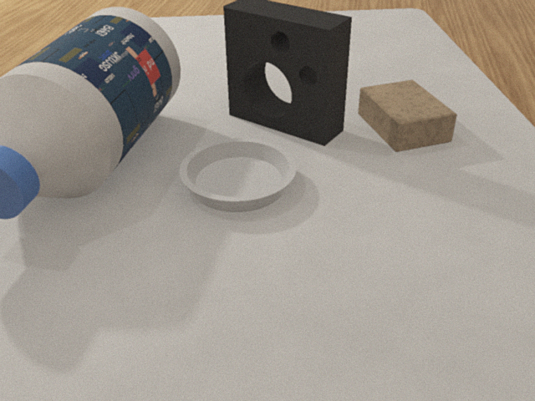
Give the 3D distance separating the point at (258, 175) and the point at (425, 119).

10.0 cm

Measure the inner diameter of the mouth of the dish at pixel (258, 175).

5.3 cm

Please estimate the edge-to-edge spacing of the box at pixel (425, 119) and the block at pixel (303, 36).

1.7 cm

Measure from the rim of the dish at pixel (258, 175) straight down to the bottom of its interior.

0.8 cm

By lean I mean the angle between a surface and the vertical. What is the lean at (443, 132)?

0 deg

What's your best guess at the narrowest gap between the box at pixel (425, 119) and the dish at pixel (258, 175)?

6.3 cm

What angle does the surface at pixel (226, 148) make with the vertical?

26 deg

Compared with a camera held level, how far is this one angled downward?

36 deg

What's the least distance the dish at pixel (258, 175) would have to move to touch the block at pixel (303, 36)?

2.8 cm

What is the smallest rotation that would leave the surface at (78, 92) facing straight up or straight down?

39 deg

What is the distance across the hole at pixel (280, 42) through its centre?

1.3 cm

